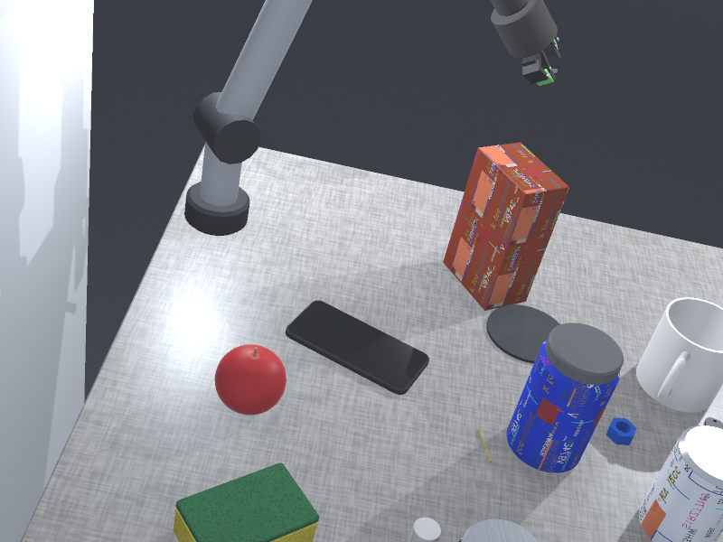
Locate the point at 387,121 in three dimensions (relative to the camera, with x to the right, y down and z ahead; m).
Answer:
(0.087, -0.503, 3.284)

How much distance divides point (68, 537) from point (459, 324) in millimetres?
501

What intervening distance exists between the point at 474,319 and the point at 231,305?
0.281 m

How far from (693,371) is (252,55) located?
584mm

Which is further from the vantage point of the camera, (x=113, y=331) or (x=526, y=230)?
(x=113, y=331)

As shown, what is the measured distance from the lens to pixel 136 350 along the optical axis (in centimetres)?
99.3

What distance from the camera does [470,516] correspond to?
2.976 feet

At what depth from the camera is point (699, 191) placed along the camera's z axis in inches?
130.39

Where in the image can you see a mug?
(681,360)

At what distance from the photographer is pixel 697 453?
2.856ft

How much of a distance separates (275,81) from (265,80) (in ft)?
7.642

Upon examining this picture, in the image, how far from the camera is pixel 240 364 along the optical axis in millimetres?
919

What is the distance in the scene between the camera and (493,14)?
1.264 m

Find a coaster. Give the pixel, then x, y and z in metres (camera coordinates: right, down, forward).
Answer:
(520, 331), at (0.183, 0.070, 1.129)

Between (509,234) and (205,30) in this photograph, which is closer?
(509,234)

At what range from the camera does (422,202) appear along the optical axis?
131.1 centimetres

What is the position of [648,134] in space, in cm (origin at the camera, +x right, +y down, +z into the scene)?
(105.3, -50.2, 358.3)

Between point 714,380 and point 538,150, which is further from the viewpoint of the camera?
point 538,150

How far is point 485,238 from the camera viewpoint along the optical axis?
44.35 inches
